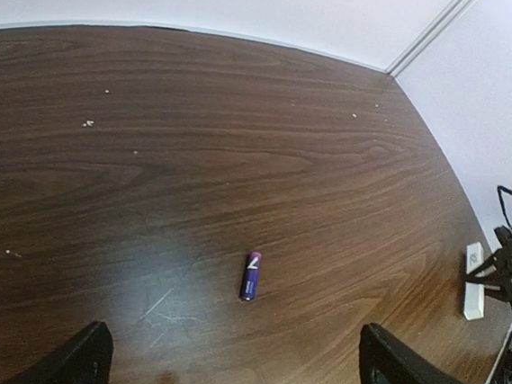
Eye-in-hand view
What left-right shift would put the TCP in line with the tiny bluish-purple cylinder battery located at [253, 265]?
Estimate: 1.6 cm to the right.
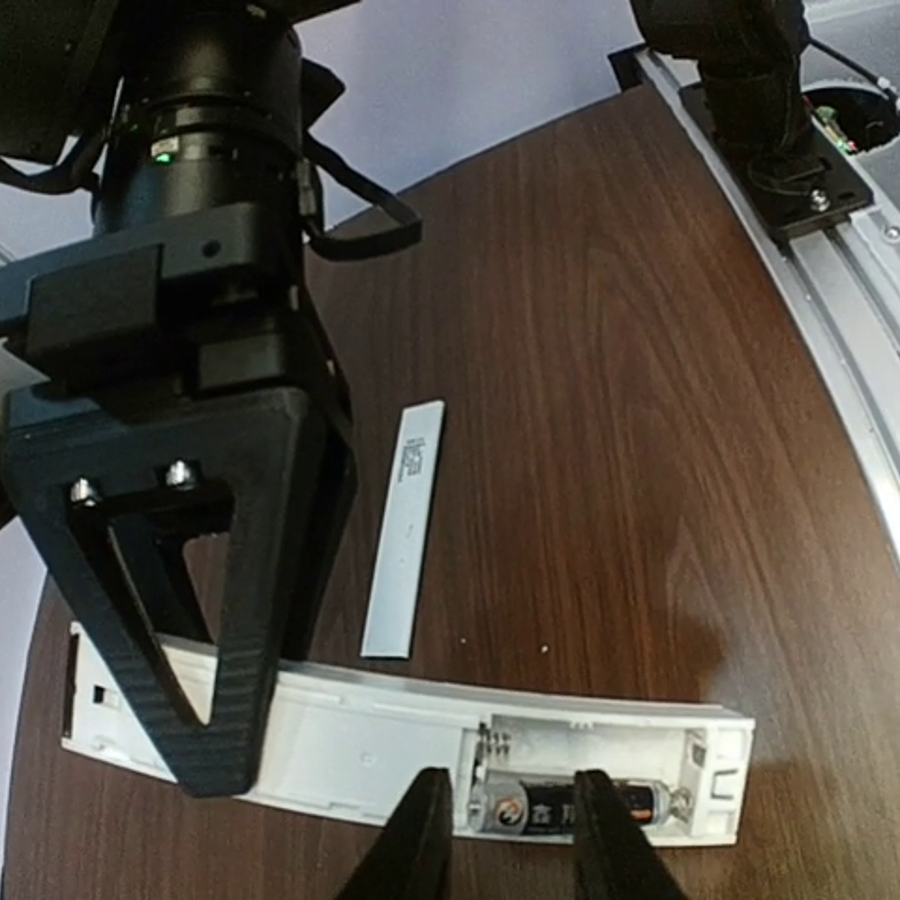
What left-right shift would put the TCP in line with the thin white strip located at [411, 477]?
Estimate: 5.7 cm to the left.
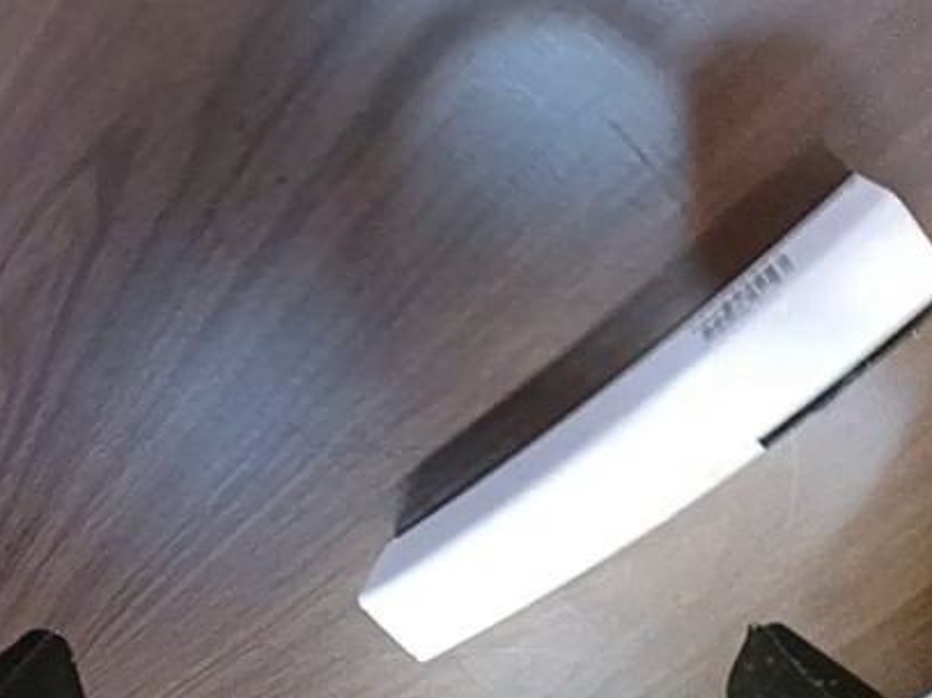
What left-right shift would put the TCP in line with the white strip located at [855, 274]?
Estimate: 8.4 cm to the right.
